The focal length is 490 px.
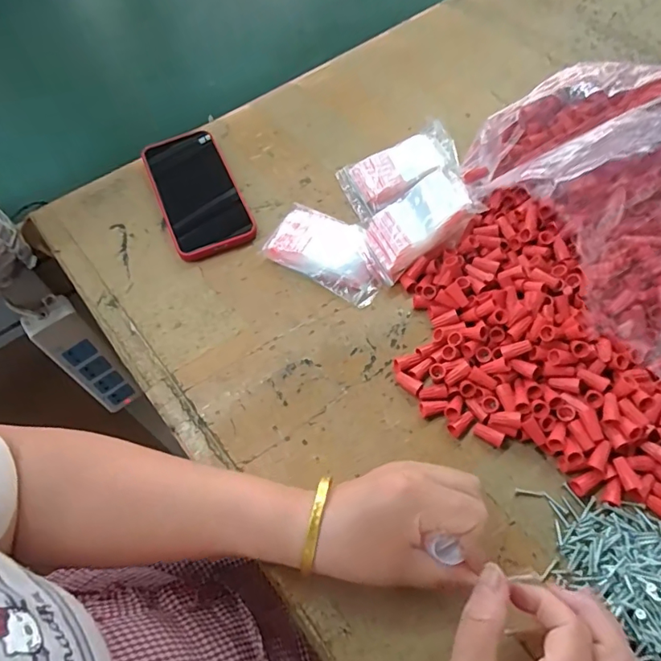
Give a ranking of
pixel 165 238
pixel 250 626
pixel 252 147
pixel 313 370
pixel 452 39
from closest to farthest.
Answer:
1. pixel 250 626
2. pixel 313 370
3. pixel 165 238
4. pixel 252 147
5. pixel 452 39

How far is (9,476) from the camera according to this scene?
0.975 feet

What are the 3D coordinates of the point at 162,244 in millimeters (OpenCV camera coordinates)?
(-170, -87, 500)

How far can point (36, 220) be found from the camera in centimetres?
51.7

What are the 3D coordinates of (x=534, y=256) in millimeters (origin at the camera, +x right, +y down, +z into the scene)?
(177, -64, 430)

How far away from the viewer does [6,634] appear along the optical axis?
205mm

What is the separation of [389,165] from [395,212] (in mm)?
72

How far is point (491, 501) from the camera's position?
35.8 cm

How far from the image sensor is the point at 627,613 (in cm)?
30.8

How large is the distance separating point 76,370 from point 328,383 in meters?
0.40

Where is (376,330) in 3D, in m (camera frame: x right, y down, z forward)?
(0.040, 0.000, 0.432)

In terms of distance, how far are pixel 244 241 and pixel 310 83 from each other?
0.26 metres

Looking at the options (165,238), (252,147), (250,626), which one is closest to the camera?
(250,626)

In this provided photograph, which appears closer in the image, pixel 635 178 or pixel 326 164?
pixel 635 178

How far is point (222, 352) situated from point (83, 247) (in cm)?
20.1

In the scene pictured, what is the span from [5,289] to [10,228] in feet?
0.23

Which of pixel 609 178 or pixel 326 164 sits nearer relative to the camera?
pixel 609 178

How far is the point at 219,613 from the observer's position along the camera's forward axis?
1.146 ft

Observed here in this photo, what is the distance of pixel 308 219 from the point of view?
0.49 metres

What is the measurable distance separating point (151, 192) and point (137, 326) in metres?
0.16

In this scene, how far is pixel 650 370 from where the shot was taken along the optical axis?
37.9 cm

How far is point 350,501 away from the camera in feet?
0.99

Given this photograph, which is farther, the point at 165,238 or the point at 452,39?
the point at 452,39
